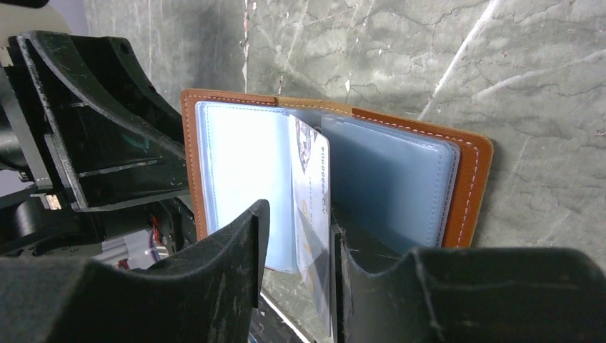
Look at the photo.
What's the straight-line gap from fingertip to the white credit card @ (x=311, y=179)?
roughly 3.0 centimetres
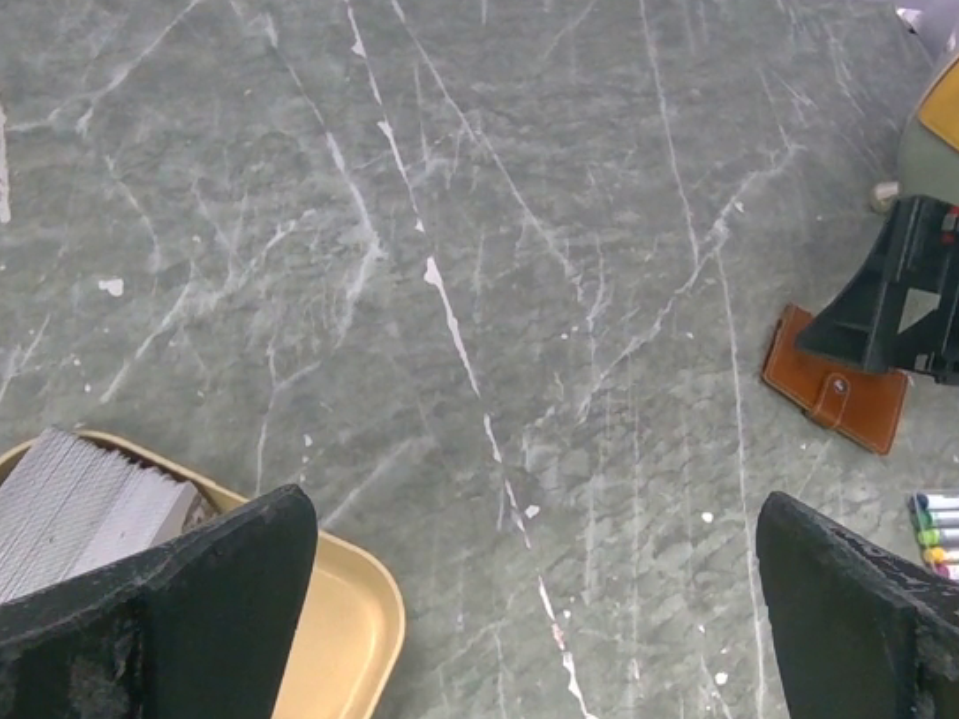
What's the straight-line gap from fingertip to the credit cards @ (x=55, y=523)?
roughly 25.3 centimetres
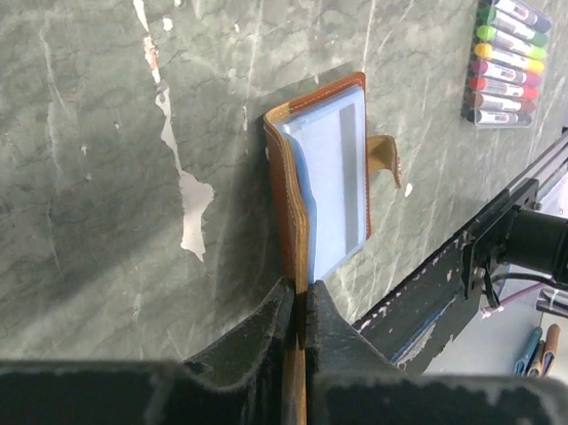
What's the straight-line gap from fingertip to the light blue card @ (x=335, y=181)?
roughly 8.5 centimetres
